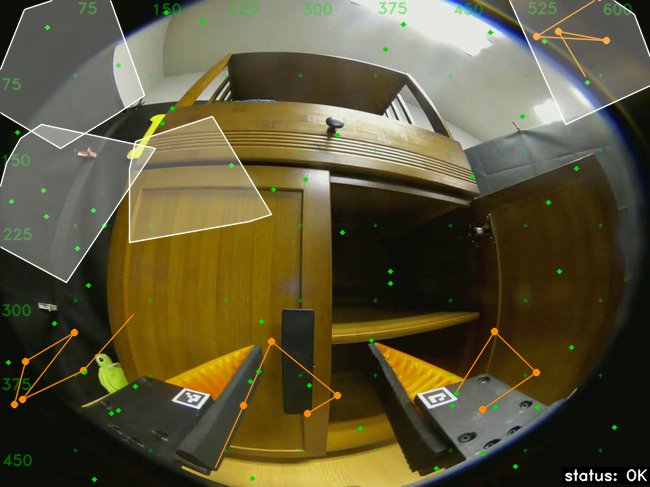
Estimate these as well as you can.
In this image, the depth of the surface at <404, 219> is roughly 18.2 inches.
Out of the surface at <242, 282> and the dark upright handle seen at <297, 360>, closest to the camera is the dark upright handle seen at <297, 360>.
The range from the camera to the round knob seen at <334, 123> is 10.4 inches.
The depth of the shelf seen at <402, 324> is 11.2 inches.
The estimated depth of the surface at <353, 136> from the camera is 11.4 inches.
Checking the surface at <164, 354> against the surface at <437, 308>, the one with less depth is the surface at <164, 354>.
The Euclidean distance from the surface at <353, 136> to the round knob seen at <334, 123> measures 1.5 inches.
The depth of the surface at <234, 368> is 4.1 inches.
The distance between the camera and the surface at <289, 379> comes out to 6.8 inches.
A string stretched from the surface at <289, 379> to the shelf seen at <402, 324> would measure 7.4 inches.
